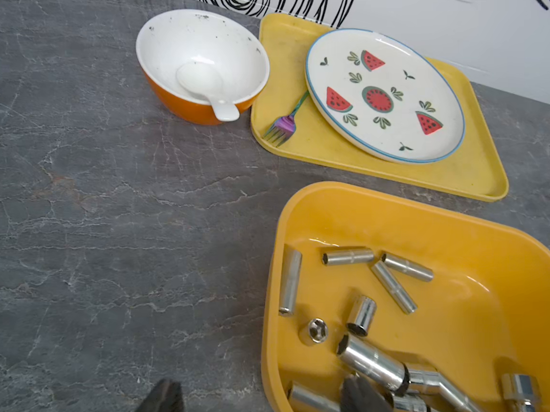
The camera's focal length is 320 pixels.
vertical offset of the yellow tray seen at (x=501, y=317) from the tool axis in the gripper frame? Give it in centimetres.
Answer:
Down by 12.4 centimetres.
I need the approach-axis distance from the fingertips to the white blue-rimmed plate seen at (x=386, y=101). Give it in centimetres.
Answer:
34.5 centimetres.
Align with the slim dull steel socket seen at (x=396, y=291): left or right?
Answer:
Right.
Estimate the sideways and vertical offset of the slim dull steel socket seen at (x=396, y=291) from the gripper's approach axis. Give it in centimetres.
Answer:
Right by 11.5 centimetres, down by 9.2 centimetres.
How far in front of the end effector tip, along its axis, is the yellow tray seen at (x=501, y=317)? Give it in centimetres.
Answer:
15.7 centimetres.
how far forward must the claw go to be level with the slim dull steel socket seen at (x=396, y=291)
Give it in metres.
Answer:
0.152 metres.
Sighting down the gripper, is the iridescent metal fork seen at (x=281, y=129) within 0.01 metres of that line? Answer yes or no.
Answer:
No.
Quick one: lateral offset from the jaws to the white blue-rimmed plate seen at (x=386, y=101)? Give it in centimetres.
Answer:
Right by 15.5 centimetres.
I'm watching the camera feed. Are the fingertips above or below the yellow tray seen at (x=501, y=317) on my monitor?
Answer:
Below.
